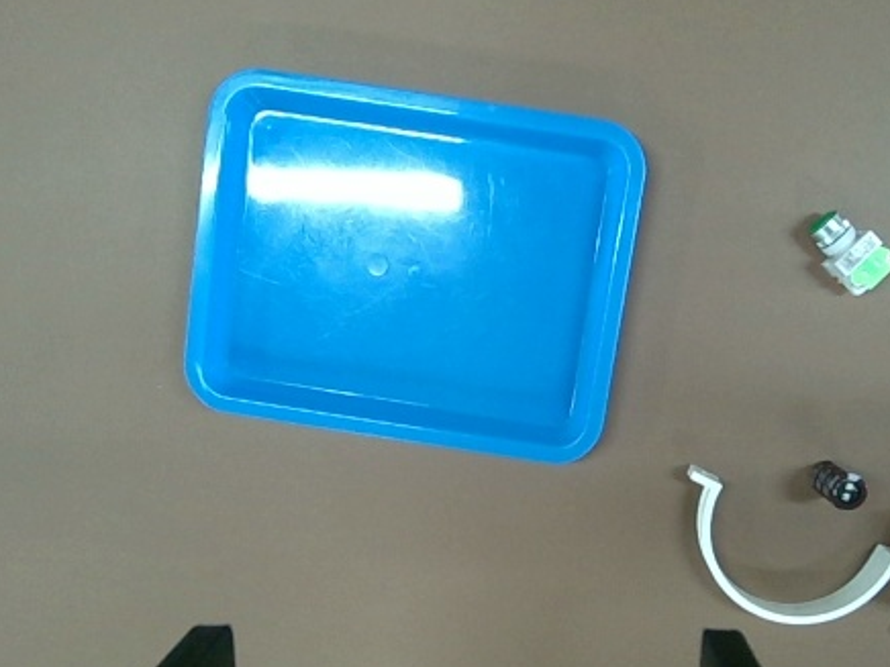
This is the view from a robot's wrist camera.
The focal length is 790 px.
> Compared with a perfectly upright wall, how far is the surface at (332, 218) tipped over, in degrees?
90
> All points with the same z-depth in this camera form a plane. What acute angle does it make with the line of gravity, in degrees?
82
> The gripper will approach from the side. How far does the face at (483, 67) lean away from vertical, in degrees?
90
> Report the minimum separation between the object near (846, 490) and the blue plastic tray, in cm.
17.7
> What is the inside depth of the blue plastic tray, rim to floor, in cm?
2.7
